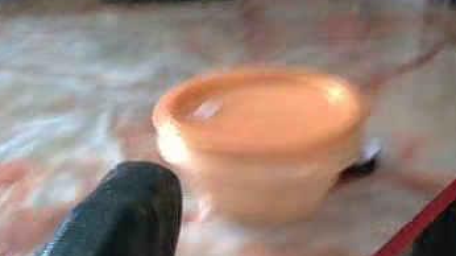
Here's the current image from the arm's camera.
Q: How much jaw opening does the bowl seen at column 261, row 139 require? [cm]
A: Approximately 11.9 centimetres
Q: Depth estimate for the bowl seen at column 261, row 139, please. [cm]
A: Approximately 28.2 centimetres
